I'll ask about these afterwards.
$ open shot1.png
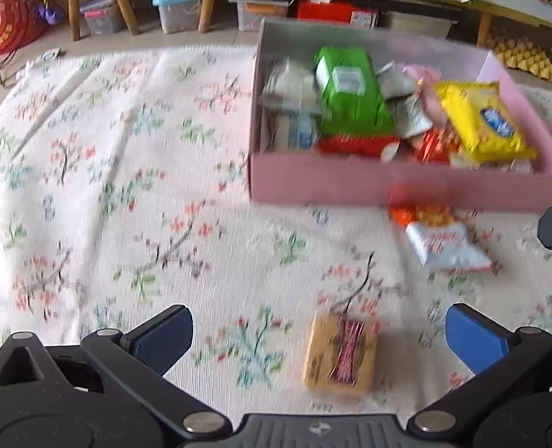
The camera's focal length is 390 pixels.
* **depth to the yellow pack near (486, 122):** 0.263 m
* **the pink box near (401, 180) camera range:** 0.244 m
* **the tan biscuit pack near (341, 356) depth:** 0.184 m
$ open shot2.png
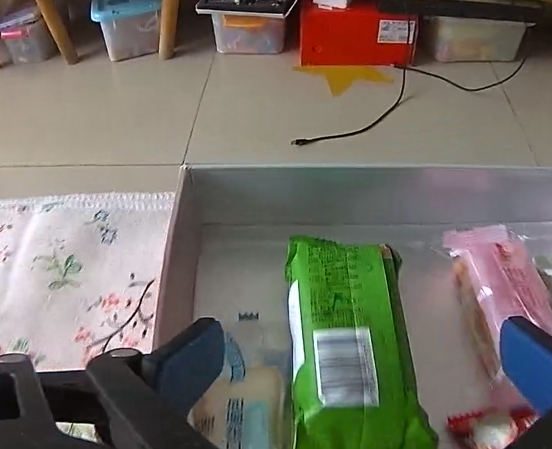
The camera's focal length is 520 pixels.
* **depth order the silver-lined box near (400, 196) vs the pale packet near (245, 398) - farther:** the silver-lined box
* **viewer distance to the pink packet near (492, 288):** 0.222 m
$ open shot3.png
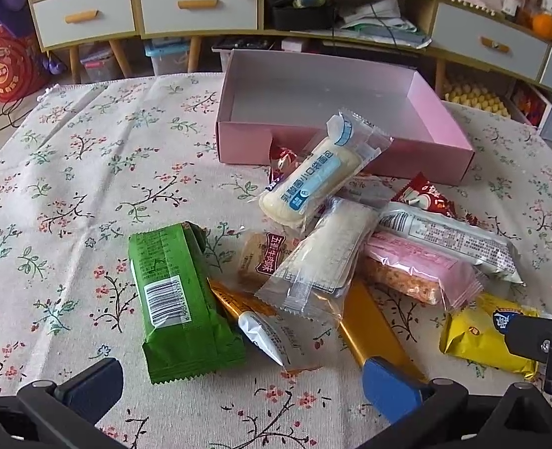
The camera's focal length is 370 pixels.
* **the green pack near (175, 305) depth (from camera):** 0.191 m
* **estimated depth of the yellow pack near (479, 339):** 0.213 m
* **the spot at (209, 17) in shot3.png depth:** 1.013 m
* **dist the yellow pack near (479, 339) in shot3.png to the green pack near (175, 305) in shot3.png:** 0.195 m
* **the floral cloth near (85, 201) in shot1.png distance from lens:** 0.264 m
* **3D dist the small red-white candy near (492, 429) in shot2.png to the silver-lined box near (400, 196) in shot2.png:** 0.131 m
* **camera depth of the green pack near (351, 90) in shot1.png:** 0.273 m
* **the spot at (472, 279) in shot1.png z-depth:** 0.236 m
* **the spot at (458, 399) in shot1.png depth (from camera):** 0.063 m
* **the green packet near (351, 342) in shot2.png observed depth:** 0.189 m
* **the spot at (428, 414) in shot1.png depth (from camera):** 0.060 m
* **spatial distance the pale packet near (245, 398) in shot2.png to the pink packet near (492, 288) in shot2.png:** 0.122 m
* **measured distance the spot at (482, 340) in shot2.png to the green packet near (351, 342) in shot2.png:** 0.076 m
